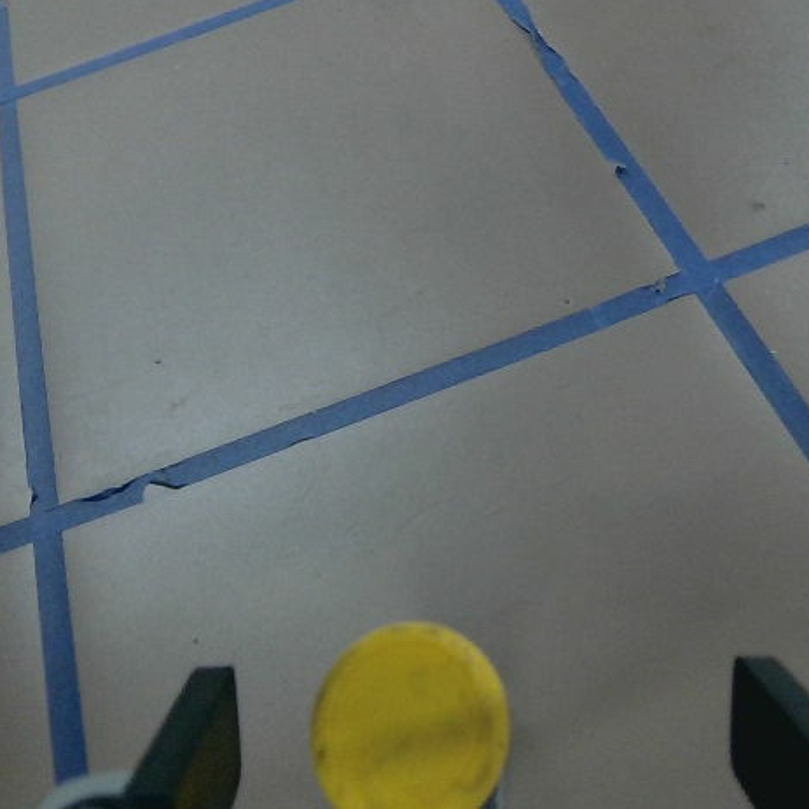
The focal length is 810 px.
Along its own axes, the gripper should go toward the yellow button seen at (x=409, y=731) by 0.014 m to the left and 0.008 m down.
